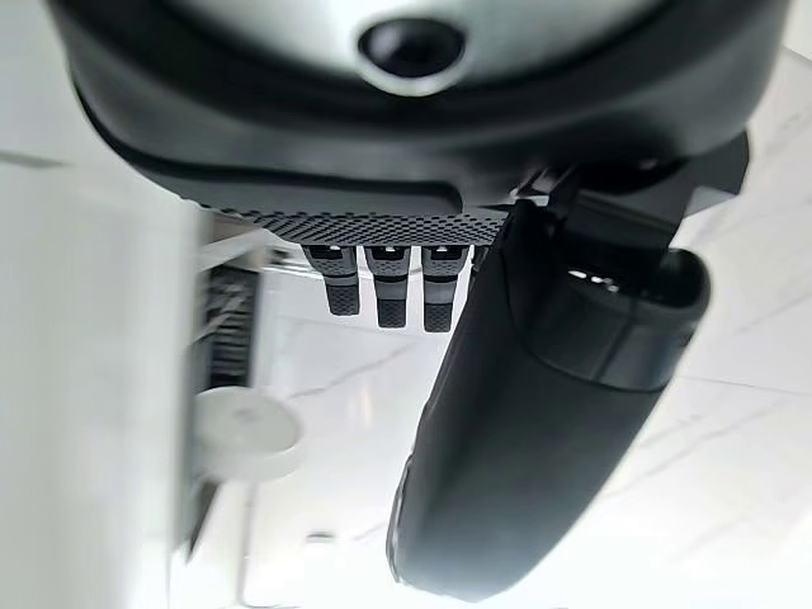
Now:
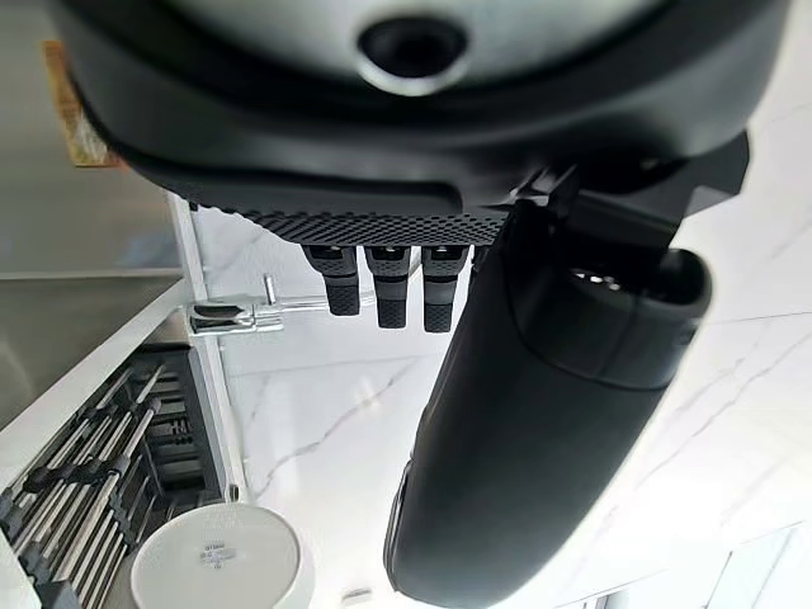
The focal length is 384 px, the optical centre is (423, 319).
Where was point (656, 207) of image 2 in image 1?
on the gripper
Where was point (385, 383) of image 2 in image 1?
[385, 354]
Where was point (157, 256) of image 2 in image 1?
hidden
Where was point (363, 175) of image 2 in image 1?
on the gripper
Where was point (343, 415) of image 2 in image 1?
[345, 372]
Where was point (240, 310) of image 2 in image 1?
[295, 257]
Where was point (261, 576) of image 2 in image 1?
[272, 435]
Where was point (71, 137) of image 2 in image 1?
hidden
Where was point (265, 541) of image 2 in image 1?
[277, 418]
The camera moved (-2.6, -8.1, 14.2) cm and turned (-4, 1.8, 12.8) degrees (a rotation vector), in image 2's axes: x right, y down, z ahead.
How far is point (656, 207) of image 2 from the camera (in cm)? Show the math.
Same point in image 1: it moves with the camera, so can't triangulate
Estimated depth ≈ 5.6 cm
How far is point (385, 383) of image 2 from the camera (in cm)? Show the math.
Same point in image 1: (385, 354)
Lens distortion: small
Without the rotation = (385, 354) rotated by (4, -1.8, -12.8) degrees = (379, 336)
Disparity in y = 336 − 383 = -47 px
Pixels from centre = 336 − 319 = 17 px
Depth = (focal length × move down − pixels from centre × move ahead) / disparity = (384 × (-8.1) − 17 × 14.2) / (-47) = (-3110.4 − 241.4) / (-47) = -3351.8 / (-47) = 71.3 cm
